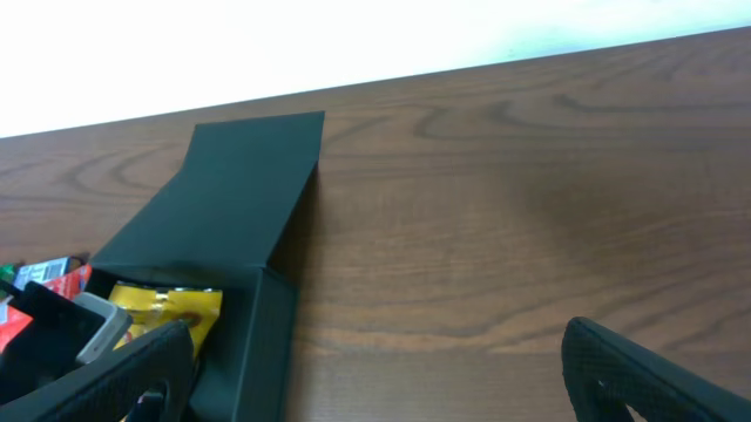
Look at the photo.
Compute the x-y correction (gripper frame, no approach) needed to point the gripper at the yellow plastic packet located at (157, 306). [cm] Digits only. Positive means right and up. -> -23.0, -19.1
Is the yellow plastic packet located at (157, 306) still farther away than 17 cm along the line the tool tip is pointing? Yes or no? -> Yes.
